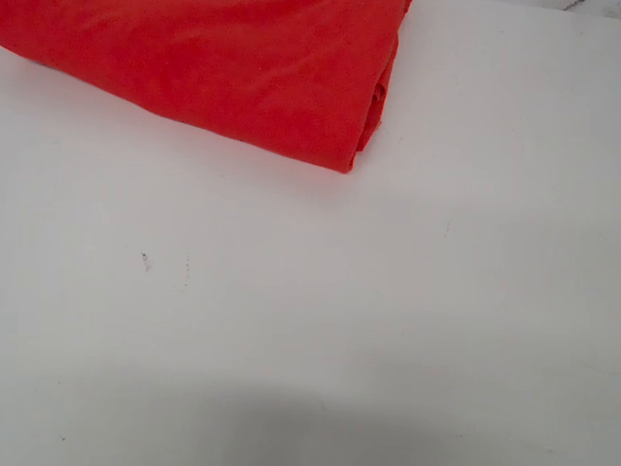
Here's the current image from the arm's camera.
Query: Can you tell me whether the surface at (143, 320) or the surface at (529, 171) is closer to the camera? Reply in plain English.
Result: The surface at (143, 320) is closer to the camera.
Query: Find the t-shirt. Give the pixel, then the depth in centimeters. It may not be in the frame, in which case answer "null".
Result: (206, 16), 27.4 centimeters
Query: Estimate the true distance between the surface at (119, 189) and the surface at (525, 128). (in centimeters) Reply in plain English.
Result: Estimated: 24.7 centimeters.
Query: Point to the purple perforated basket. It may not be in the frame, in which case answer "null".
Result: null
